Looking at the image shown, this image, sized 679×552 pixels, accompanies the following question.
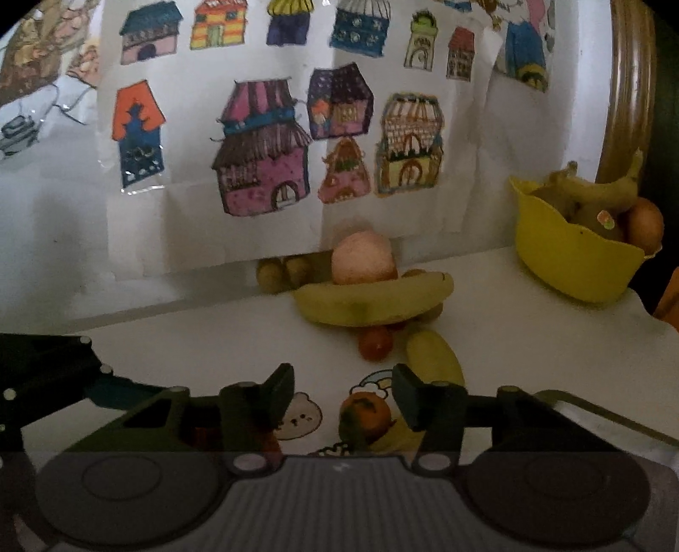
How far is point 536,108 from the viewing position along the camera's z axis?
1.027 feet

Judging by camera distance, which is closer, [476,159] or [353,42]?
[353,42]

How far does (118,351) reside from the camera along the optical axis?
21.4 cm

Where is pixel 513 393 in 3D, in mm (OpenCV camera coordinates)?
(56, 32, 89)

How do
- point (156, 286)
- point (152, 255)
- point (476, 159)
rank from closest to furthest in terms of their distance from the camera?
point (152, 255) → point (156, 286) → point (476, 159)

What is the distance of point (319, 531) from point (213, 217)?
246 millimetres

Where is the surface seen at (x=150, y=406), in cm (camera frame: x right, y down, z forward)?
(-5.5, 3.2, 7.5)

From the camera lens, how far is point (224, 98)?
19.2 centimetres

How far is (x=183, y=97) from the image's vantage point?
178mm

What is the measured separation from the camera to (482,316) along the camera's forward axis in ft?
0.92

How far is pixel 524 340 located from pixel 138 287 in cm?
35.7

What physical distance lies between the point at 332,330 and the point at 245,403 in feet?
0.57

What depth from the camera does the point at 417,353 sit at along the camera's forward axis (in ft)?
0.68

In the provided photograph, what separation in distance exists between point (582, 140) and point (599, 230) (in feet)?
0.82

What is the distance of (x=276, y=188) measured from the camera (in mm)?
248

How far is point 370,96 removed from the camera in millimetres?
233

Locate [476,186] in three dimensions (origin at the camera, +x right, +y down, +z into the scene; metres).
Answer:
(0.162, -0.130, 0.339)

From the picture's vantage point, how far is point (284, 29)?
0.17 meters

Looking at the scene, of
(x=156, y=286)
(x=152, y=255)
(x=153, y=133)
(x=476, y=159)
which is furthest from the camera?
(x=476, y=159)

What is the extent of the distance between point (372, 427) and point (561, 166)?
1.623ft

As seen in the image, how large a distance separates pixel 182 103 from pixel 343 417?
24.1 centimetres

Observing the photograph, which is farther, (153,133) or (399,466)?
(153,133)

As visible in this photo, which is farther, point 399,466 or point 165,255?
point 165,255
